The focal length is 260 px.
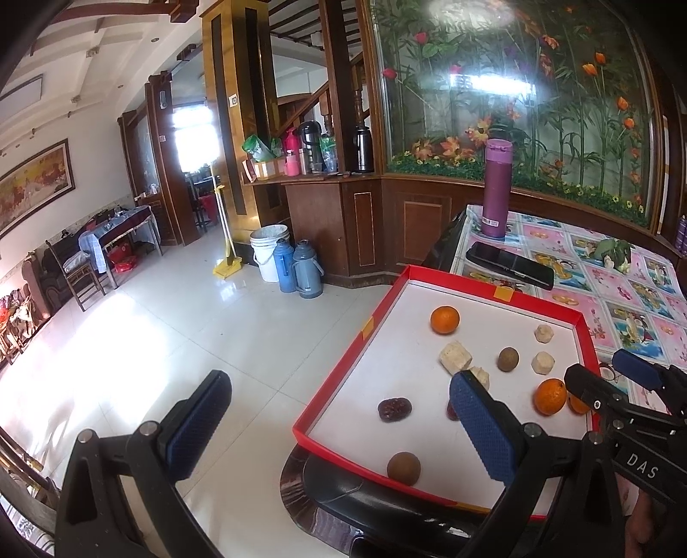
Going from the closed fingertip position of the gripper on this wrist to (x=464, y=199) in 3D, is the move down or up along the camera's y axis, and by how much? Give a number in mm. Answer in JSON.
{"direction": "up", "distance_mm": 545}

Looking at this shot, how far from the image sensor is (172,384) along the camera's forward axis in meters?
1.176

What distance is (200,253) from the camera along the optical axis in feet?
8.771

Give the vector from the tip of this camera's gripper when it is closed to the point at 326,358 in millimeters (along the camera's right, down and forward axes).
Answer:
(-62, 276, 1153)

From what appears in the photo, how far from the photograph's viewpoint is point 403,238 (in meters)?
1.553

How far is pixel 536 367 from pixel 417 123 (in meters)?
1.458

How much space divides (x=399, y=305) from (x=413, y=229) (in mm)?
1296

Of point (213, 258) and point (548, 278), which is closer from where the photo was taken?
point (548, 278)

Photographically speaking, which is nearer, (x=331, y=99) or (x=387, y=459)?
(x=387, y=459)

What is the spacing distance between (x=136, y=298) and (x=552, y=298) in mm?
2889

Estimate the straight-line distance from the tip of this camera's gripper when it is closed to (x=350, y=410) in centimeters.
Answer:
9.4

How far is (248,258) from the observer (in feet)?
7.296

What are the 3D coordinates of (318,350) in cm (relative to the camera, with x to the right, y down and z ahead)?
(-10.9, 27.9, 133.2)

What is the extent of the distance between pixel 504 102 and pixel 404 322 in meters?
1.406

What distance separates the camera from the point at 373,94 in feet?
3.819

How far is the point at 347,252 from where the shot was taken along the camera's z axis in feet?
5.308

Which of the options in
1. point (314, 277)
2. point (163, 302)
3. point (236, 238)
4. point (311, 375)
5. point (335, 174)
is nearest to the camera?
point (311, 375)

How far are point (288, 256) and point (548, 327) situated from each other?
155.2 cm

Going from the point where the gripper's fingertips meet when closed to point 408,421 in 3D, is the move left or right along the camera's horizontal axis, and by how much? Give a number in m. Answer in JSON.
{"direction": "right", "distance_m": 0.055}

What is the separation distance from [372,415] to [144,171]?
4698 mm

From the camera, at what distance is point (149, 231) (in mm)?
2832

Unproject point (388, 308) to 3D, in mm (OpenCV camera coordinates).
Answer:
(56, 15, 299)

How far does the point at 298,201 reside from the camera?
1.596 metres

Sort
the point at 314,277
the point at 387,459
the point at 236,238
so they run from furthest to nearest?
the point at 236,238
the point at 314,277
the point at 387,459

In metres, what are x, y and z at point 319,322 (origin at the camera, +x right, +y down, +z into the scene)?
(-0.117, 0.151, 1.518)

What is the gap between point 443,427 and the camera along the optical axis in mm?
180

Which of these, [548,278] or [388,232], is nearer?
[548,278]
